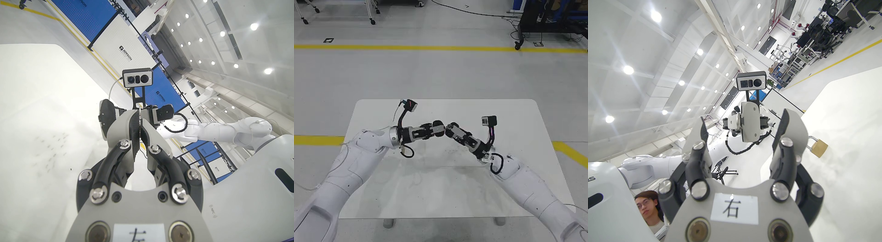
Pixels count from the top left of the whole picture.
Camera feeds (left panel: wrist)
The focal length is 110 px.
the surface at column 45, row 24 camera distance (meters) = 1.656
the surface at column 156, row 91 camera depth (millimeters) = 3121
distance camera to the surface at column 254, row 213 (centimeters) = 26.6
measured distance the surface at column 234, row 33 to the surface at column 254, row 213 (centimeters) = 567.2
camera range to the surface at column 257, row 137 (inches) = 16.4
